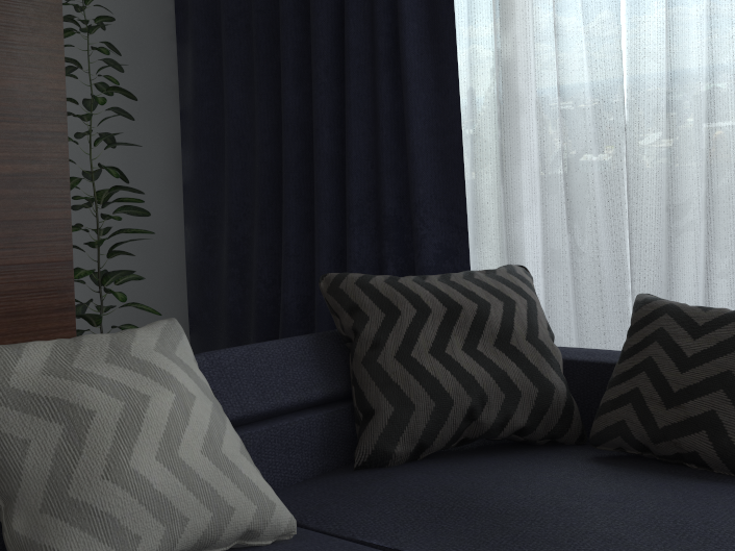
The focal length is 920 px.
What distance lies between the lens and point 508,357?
218cm

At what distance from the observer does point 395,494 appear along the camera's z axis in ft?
6.14

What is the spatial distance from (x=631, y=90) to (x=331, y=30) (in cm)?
128

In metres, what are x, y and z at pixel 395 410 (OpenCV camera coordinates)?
(0.06, 0.30, 2.08)

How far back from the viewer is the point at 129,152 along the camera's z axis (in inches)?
161

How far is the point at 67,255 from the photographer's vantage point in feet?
8.97

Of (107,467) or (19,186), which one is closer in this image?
(107,467)

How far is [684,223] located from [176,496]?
184cm

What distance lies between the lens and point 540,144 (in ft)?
10.0

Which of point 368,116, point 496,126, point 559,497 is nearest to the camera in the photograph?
point 559,497

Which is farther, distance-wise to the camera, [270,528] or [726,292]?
[726,292]

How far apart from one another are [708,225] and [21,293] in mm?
1998

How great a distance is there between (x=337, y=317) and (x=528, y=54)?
4.50 feet

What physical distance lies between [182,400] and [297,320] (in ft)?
7.23

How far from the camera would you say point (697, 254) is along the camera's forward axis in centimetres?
277

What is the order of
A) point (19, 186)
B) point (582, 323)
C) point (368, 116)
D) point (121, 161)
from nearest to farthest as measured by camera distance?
point (19, 186), point (582, 323), point (368, 116), point (121, 161)

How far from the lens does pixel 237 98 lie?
13.0 feet

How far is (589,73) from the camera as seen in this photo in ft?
9.55

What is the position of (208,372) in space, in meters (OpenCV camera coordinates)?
(-0.34, 0.20, 1.98)

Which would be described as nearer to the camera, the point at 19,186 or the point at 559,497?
the point at 559,497

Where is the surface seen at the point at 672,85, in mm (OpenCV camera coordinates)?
(907, -564, 2689)

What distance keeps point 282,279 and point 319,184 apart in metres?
0.44

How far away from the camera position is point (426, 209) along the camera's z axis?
10.9 feet
